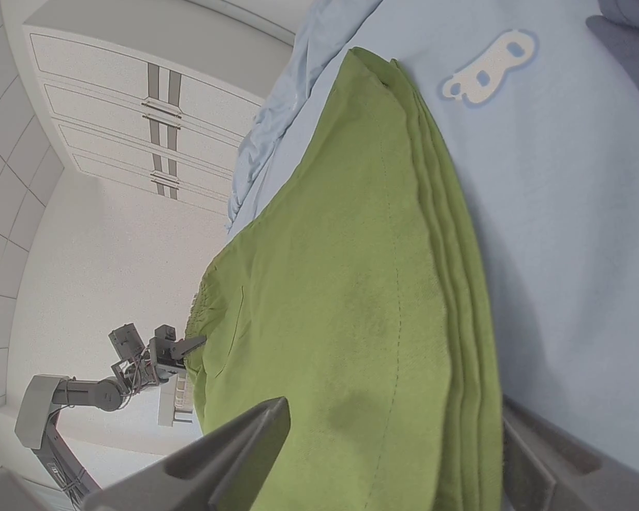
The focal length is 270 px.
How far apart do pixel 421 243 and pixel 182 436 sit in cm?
394.9

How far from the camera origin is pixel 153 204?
243.4cm

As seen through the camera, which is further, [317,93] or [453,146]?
[317,93]

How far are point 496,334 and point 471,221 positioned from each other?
3.8 cm

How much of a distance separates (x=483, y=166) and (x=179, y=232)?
2886mm

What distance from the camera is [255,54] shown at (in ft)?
4.021

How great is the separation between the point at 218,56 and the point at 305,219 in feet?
4.614

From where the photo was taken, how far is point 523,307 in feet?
0.195

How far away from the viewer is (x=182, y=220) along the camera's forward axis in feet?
8.298

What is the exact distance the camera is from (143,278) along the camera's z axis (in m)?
2.718

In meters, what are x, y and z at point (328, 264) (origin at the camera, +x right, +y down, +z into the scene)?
(0.005, 0.005, 0.154)

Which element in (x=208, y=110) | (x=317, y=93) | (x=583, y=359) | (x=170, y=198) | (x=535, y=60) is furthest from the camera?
(x=170, y=198)

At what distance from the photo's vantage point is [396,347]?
0.294ft

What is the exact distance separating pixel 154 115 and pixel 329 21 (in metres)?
1.437

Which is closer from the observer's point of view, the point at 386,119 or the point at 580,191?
the point at 580,191

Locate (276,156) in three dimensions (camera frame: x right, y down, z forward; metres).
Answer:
(-0.100, -0.217, 0.583)

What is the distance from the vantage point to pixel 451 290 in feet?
0.251

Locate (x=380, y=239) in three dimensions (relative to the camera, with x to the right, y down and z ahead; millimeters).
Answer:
(26, -7, 115)

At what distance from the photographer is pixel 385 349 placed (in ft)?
0.310

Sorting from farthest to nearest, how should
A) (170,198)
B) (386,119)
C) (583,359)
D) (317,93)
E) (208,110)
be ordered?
1. (170,198)
2. (208,110)
3. (317,93)
4. (386,119)
5. (583,359)

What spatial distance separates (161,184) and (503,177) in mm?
2565

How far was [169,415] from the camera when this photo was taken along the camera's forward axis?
9.032ft
